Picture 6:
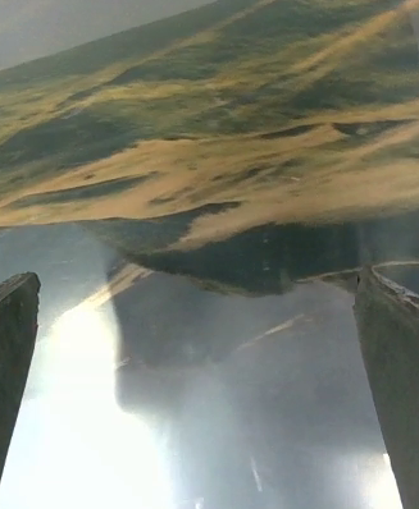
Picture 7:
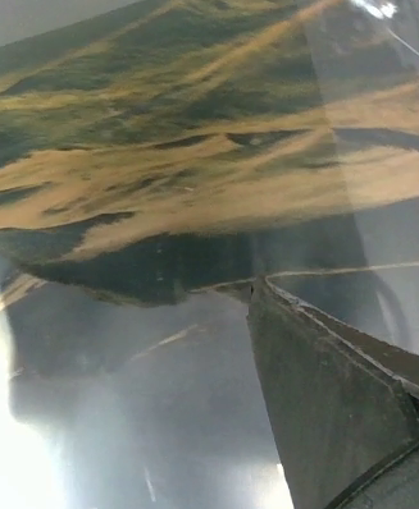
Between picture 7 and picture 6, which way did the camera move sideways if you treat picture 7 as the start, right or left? Left.
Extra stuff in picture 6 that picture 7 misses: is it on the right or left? Left.
